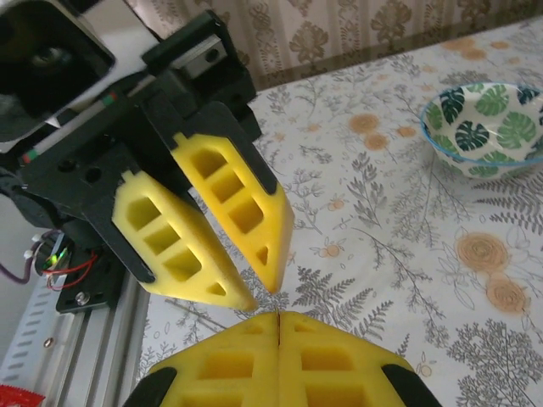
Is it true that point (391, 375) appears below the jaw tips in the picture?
yes
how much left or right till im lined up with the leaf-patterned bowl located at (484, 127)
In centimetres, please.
right by 23.1 centimeters
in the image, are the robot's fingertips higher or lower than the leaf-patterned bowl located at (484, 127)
lower
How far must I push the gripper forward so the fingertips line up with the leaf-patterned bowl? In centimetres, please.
28.8 centimeters
